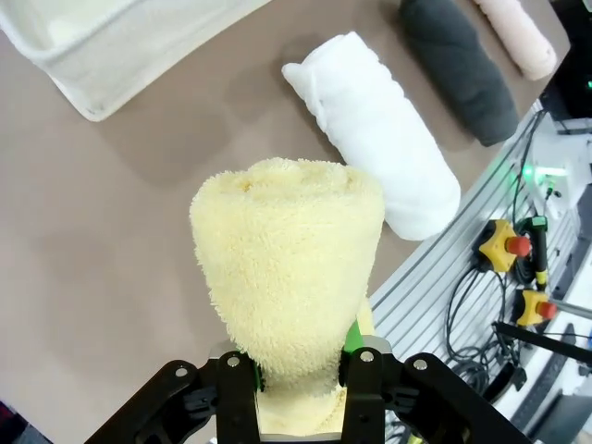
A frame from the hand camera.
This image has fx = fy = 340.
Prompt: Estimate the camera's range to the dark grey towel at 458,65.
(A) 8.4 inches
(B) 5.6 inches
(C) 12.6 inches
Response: C

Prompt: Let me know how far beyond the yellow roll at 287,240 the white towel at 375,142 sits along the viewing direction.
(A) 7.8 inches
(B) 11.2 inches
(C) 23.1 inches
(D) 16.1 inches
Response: A

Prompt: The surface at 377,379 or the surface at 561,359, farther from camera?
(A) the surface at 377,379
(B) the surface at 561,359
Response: B

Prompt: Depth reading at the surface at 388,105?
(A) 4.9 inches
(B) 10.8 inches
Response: B

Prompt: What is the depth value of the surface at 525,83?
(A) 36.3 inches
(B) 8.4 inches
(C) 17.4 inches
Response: C

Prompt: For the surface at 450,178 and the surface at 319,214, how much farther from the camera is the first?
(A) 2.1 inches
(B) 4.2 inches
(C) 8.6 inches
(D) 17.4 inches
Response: C

